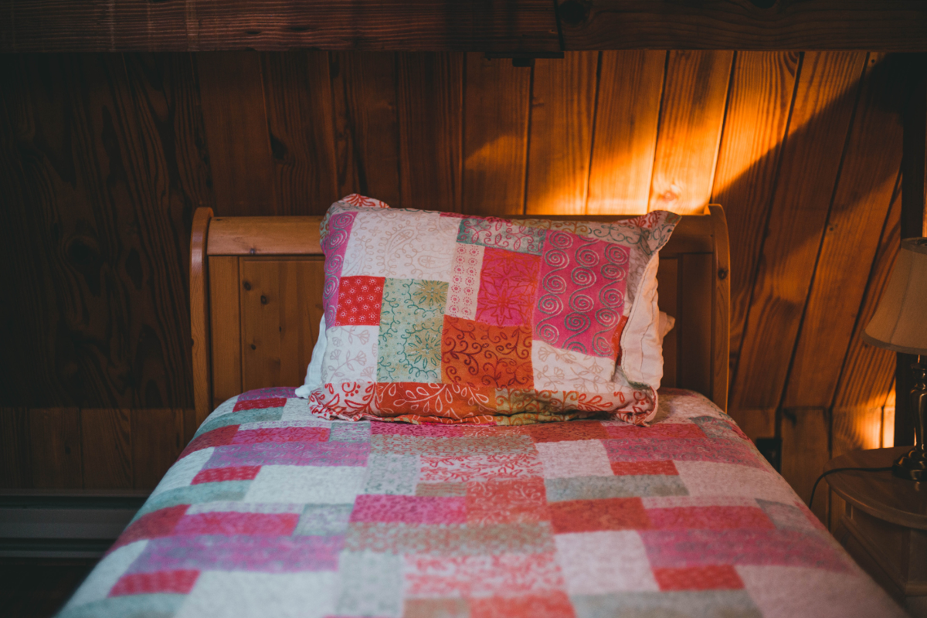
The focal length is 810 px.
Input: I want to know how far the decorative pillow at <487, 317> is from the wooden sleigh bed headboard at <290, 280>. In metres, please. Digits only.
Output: 0.48
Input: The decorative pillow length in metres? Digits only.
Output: 0.60
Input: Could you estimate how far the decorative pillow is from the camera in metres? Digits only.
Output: 1.46
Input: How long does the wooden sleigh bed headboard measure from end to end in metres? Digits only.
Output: 1.14
